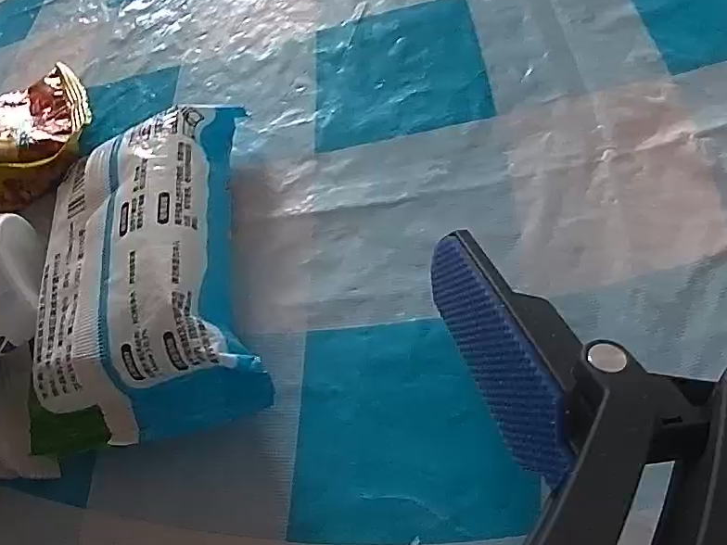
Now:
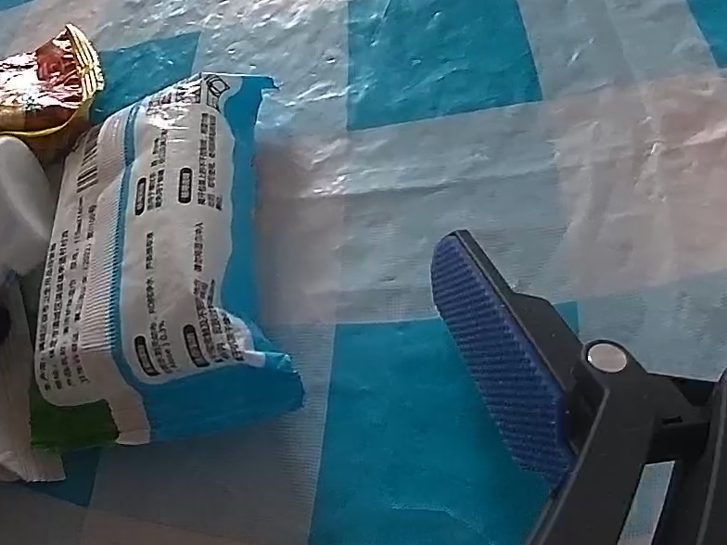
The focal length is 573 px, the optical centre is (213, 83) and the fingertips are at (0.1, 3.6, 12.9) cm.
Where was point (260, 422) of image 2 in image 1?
[237, 420]
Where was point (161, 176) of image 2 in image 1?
[142, 200]
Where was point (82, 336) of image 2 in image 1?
[74, 347]
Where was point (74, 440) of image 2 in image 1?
[71, 445]
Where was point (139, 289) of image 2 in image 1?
[124, 302]
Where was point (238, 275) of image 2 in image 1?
[214, 289]
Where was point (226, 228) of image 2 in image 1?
[202, 245]
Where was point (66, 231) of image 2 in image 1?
[58, 253]
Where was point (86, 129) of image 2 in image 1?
[75, 160]
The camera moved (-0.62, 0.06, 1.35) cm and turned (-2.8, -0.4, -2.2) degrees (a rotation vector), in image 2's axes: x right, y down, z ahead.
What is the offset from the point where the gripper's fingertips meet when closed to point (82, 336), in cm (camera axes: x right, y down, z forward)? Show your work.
Same point in image 1: (74, 347)
Lens distortion: too large to triangulate
Depth by eye ≈ 11.6 cm
Right of the camera ≈ -2.9 cm
Down from the camera ≈ 5.6 cm
From the fingertips = (right, down, depth) - fingertips = (-2.9, 5.6, 11.6) - (0.1, 3.6, 12.9) = (-3.0, 2.0, -1.3) cm
Between the fingers? maybe
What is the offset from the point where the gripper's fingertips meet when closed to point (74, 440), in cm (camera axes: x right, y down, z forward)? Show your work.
Same point in image 1: (71, 445)
Lens distortion: too large to triangulate
Depth by eye ≈ 11.6 cm
Right of the camera ≈ -3.4 cm
Down from the camera ≈ 8.7 cm
From the fingertips = (right, down, depth) - fingertips = (-3.4, 8.7, 11.6) - (0.1, 3.6, 12.9) = (-3.5, 5.1, -1.3) cm
Between the fingers? no
